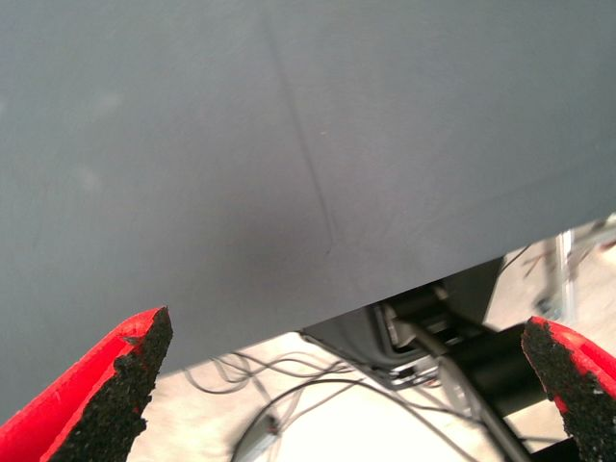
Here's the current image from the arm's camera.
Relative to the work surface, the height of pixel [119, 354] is 0.251 m.
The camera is 0.321 m above the work surface.
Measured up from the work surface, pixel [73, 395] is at 0.259 m.
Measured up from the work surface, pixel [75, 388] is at 0.258 m.
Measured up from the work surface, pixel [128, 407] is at 0.255 m.
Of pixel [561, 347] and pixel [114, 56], pixel [561, 347] is higher.
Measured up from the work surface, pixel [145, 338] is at 0.245 m.
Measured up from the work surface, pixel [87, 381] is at 0.256 m.
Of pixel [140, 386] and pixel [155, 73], pixel [155, 73] is lower.
